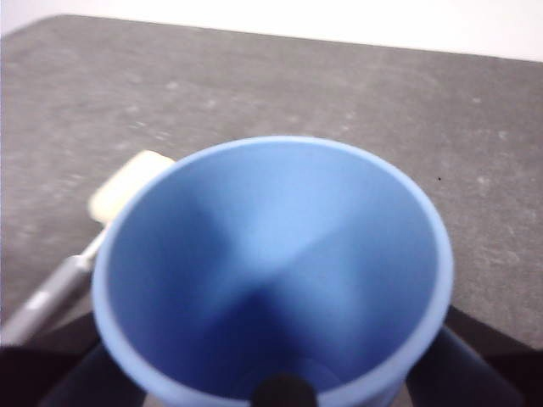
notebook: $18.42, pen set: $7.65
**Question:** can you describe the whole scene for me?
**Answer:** a round, hollow blue object like a cup fills much of the view, with dark gripper parts at the bottom edge. behind it is a dark grey, speckled surface with a tool that has a cream head and a grey handle. a bright white strip runs along the top.

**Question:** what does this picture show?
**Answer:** a blue cup-like object seen up close in front of the camera, with a dark grey surface and a pale-headed tool behind it.

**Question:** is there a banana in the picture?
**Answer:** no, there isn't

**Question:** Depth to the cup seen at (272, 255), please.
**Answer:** 0.128 meters from the camera.

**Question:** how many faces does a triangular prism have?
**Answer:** five

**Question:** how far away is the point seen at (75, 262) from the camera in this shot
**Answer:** I'd say 0.309 meters.

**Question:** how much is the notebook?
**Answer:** $18.42

